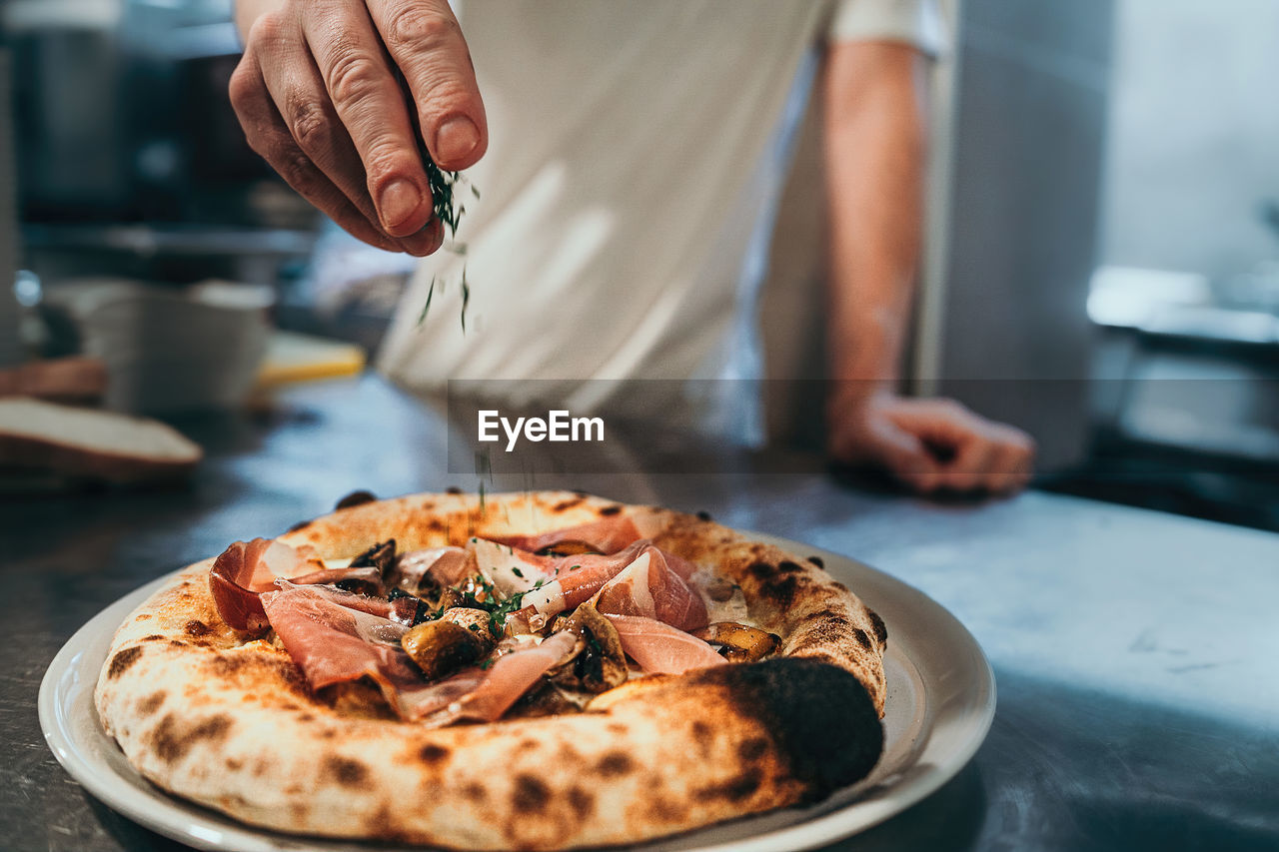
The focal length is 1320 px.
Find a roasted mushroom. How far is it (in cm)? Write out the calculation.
Pixel: (449, 641)
Opposite edges: (410, 655), (488, 627)
Size in the image = √((488 − 410)² + (655 − 627)²) = 83 px
Actual size ≈ 3.2 cm
Distance = focal length × actual size ÷ size in the image = 1320 × 3.2 ÷ 83 = 50.9 cm
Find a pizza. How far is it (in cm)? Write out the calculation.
Pixel: (498, 677)
Opposite edges: (101, 677), (881, 670)
Size in the image = √((881 − 101)² + (677 − 670)²) = 780 px
Actual size ≈ 29.1 cm
Distance = focal length × actual size ÷ size in the image = 1320 × 29.1 ÷ 780 = 49.2 cm
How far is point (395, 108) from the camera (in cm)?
55.4
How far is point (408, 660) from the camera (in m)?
0.506
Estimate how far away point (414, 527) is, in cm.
67.9
